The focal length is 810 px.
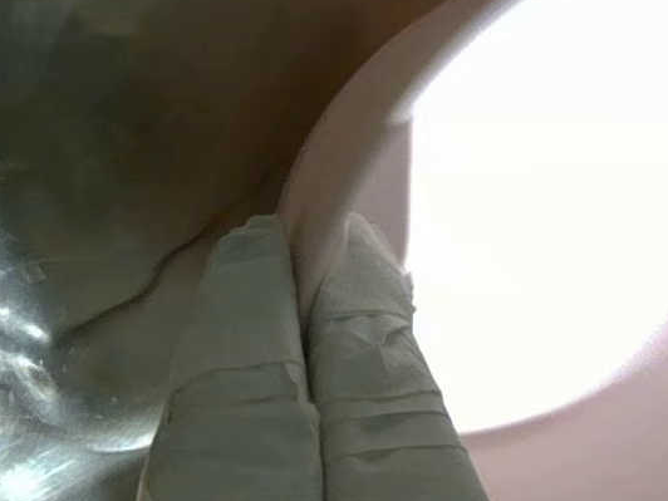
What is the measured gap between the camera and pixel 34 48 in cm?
13.6

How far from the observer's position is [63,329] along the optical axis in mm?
161

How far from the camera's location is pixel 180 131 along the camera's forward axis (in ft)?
0.516

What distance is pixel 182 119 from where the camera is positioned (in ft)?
0.512

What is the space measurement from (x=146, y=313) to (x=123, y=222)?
0.073 ft

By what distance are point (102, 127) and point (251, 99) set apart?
31 millimetres

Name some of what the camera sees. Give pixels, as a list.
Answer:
- pale pink bowl [662,219]

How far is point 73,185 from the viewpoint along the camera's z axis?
0.150m

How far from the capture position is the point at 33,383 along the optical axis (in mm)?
164

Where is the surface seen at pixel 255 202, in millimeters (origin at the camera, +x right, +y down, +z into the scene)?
(-17, -10, 173)

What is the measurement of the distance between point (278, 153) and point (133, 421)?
0.069 m

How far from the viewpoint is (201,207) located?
166 mm

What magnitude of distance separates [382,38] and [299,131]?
25mm

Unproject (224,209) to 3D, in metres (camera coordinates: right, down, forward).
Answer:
(-0.023, -0.009, 0.169)

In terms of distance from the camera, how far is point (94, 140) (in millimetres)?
149
